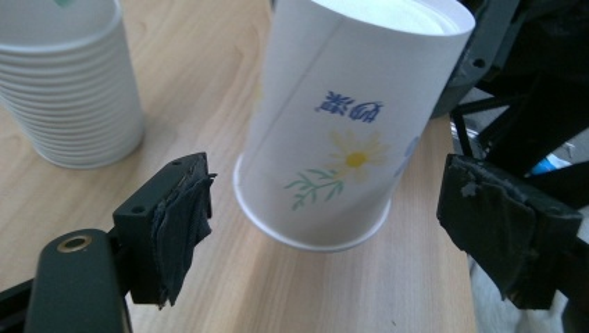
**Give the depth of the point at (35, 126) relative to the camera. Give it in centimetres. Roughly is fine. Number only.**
17

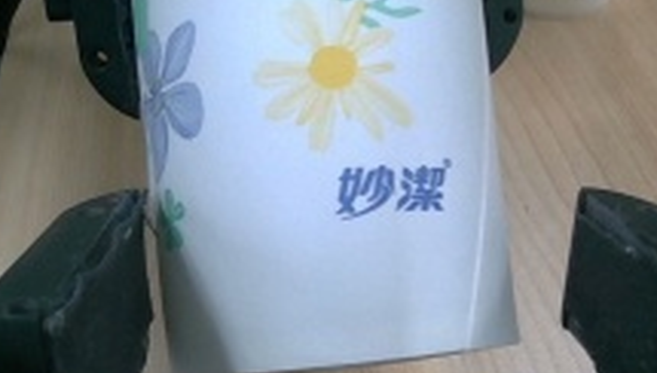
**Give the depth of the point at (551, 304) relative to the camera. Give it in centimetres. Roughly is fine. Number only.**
22

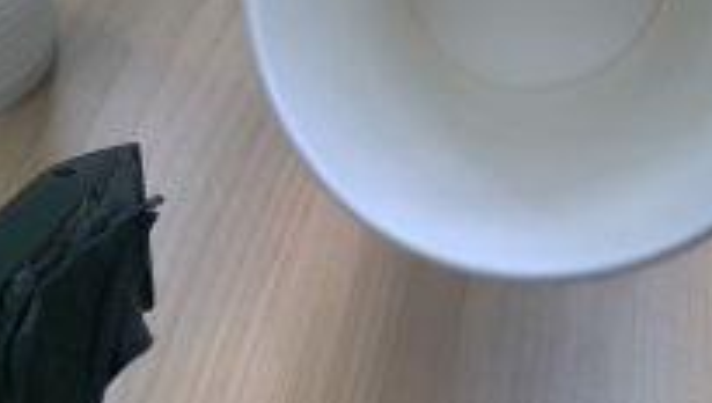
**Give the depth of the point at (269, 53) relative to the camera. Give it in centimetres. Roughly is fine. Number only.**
9

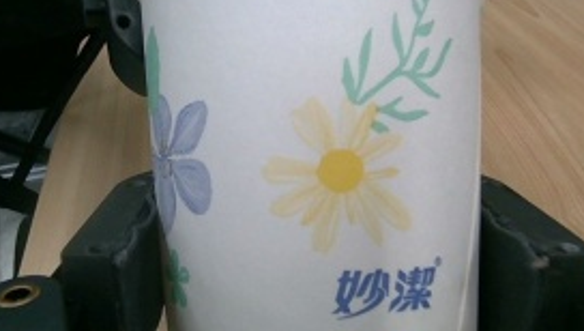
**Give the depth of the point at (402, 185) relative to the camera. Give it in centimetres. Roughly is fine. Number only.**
7

